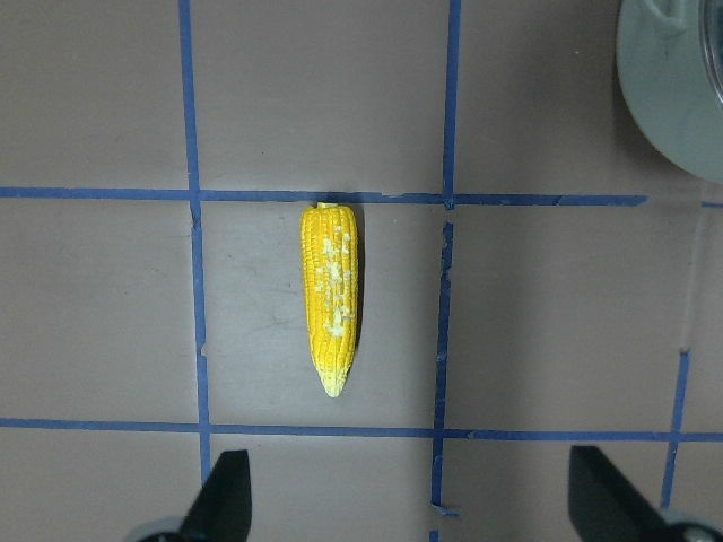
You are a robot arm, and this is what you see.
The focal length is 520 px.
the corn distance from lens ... 18 inches.
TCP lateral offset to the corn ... Left: 2 inches.
